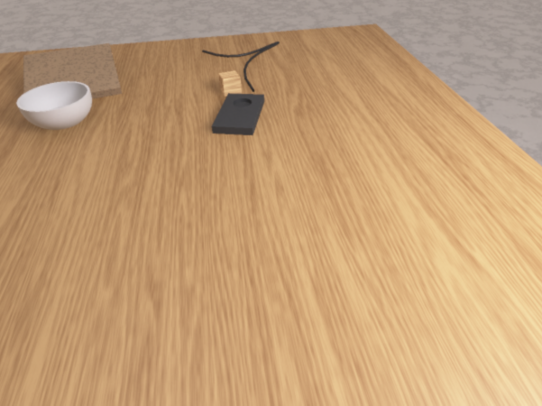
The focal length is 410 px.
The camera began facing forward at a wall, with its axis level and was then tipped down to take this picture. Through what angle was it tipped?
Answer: 40°
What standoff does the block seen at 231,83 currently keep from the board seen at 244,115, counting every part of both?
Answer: 1.4cm
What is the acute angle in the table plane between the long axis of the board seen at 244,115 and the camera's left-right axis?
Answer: 82°
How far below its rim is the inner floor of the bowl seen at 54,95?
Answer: 3.2cm
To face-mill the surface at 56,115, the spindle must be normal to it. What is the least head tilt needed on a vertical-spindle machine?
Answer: 83°
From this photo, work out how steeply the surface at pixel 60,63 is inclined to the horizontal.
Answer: 11°
